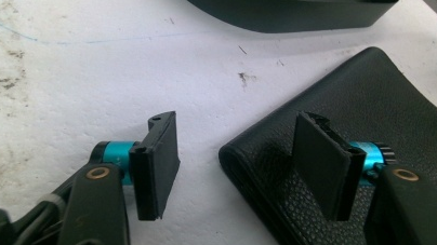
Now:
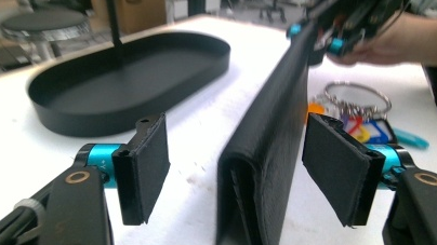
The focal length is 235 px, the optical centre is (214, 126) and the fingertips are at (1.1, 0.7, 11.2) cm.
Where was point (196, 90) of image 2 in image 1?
[332, 29]
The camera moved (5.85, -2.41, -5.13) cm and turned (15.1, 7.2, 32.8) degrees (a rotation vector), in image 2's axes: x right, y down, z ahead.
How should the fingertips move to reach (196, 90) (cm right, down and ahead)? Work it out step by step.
In image 1: (332, 29)
Lens distortion: small
Without the rotation = (332, 29) rotated by (-15.1, -7.2, -32.8) degrees = (244, 62)
Disparity in x = 244 - 196 = 48 px
Pixels from centre = 244 - 214 = 30 px
Depth = (focal length * move right - pixels from centre * move ahead) / disparity = (235 * 5.85 - 30 * (-5.13)) / 48 = (1374.75 - (-153.9)) / 48 = 1528.65 / 48 = 31.8 cm
Right of the camera = (x - centre x) * depth / focal length = (196 - 214) * 31.8 / 235 = -2.4 cm
Down from the camera = (y - centre y) * depth / focal length = (90 - 126) * 31.8 / 235 = -4.9 cm
From the fingertips = (right, down, depth) - fingertips = (-2.4, -4.9, 31.8) - (1.1, 0.7, 11.2) = (-3.5, -5.6, 20.6) cm
Is that point where the fingertips would close? no
